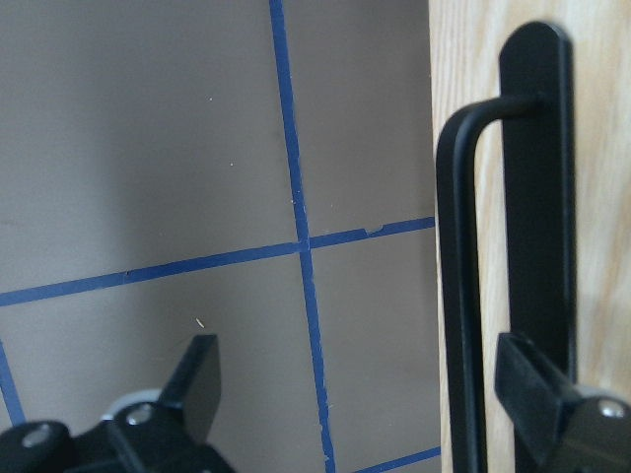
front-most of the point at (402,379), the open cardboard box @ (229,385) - Not in this picture
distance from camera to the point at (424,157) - 39cm
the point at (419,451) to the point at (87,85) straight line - 43cm
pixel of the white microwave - No white microwave in this image
